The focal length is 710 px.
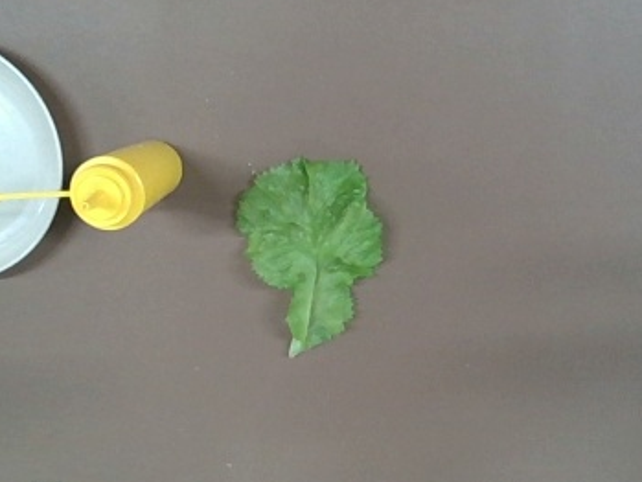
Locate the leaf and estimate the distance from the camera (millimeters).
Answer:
(311, 236), 582 millimeters

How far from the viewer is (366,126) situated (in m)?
0.581

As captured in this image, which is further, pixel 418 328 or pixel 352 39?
pixel 418 328

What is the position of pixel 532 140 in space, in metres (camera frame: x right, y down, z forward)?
(0.173, -0.082, 0.582)

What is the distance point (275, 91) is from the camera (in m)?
0.576

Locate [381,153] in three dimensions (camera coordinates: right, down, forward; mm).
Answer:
(50, -72, 586)

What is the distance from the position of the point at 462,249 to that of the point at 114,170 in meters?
0.299

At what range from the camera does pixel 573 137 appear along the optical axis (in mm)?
581

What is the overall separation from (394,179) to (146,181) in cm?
21.6

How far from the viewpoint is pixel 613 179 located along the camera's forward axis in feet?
1.927

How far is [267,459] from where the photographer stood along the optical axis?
644mm

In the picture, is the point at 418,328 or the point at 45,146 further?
the point at 418,328

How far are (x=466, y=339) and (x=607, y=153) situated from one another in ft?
0.641

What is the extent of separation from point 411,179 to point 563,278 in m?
0.158

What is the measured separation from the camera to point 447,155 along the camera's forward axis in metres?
0.585

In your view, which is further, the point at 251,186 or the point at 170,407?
the point at 170,407

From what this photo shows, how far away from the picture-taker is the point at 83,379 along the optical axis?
630 mm

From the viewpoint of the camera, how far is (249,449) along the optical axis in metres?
0.642
